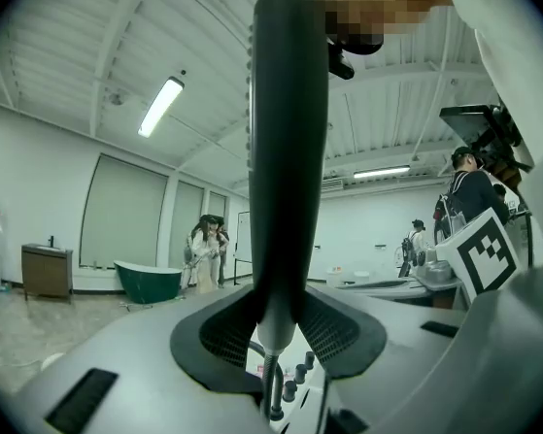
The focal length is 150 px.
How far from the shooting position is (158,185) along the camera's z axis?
13.344 feet

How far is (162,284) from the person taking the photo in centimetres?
303.6

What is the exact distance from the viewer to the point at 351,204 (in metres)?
5.234

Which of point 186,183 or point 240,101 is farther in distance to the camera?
point 186,183

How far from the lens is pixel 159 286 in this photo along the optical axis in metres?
2.958

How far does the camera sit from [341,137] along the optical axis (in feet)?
10.331

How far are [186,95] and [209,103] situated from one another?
0.486 m

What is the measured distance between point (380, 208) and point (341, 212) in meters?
1.486

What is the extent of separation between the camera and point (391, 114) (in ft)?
7.160

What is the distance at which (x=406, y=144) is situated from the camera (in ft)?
9.529

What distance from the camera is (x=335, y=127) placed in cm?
287.7

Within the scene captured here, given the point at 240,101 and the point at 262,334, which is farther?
the point at 240,101

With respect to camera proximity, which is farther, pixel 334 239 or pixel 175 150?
pixel 334 239

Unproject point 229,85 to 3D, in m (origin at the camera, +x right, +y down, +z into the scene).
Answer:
(-0.795, -2.427, 2.124)

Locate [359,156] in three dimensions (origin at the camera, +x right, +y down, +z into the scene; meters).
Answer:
(2.502, -1.715, 3.589)

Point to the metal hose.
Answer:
(268,375)

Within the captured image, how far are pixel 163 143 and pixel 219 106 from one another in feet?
6.936

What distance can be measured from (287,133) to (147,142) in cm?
512.8
